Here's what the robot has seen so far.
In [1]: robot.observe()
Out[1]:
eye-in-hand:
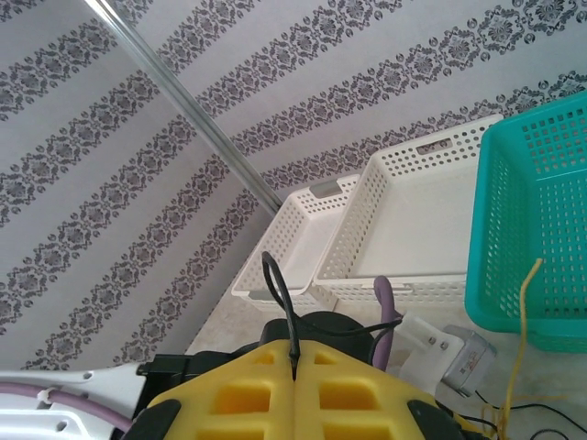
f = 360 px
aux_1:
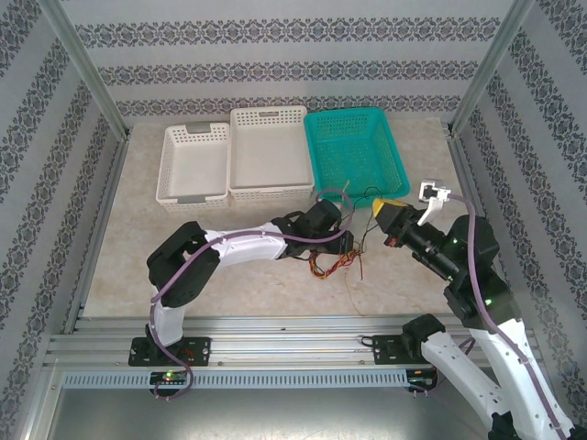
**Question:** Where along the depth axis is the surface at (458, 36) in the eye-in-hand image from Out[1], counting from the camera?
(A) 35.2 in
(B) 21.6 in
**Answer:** B

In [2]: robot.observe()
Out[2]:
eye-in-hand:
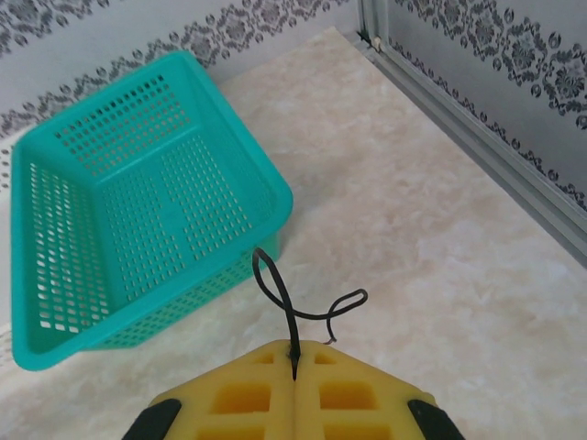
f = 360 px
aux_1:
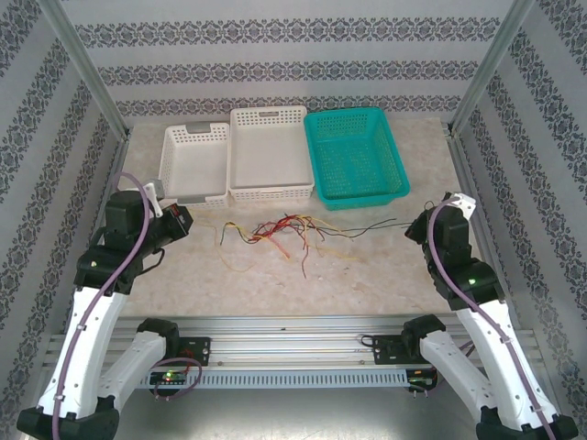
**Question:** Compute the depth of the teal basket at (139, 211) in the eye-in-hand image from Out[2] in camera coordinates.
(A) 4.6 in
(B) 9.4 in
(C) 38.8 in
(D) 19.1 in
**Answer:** D

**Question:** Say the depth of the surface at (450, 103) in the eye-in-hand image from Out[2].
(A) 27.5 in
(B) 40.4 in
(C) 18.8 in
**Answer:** C

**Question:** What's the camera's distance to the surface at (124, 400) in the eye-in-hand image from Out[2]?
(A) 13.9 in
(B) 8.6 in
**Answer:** A

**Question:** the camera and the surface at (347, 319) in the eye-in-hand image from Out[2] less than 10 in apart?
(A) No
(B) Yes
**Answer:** A

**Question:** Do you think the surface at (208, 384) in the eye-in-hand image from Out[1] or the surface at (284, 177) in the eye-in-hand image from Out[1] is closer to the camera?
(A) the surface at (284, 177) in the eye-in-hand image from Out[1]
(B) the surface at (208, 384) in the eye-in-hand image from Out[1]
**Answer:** B

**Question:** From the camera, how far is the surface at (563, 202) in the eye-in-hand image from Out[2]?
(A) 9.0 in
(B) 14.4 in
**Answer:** B

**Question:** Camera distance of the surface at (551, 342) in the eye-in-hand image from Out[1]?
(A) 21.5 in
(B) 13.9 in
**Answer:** B

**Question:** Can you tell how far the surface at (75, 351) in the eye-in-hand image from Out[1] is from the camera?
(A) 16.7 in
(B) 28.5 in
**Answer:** B

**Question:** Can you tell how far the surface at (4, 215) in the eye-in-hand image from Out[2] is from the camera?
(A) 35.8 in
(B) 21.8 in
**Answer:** B

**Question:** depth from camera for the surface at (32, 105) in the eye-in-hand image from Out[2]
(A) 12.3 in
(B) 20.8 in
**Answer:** B

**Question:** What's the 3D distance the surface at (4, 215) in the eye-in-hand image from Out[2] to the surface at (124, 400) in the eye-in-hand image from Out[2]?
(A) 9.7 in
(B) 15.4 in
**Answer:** B

